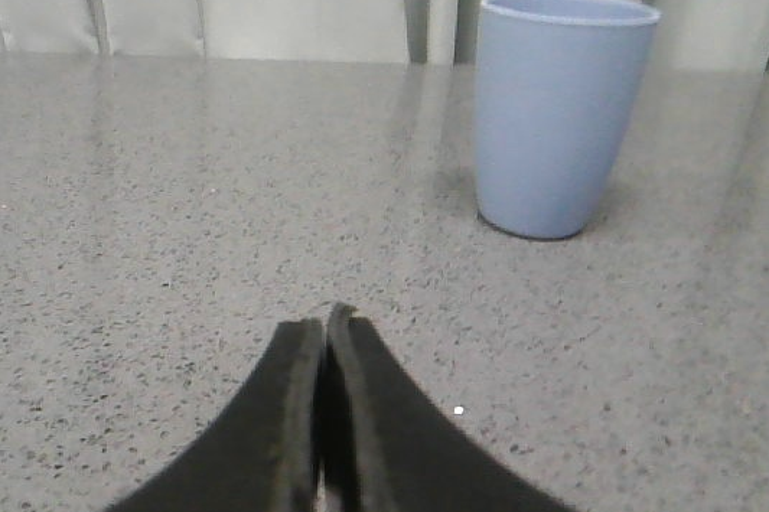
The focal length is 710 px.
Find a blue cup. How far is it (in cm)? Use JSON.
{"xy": [560, 56], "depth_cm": 30.0}
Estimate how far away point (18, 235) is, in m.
0.332
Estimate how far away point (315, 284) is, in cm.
30.2
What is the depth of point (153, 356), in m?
0.251
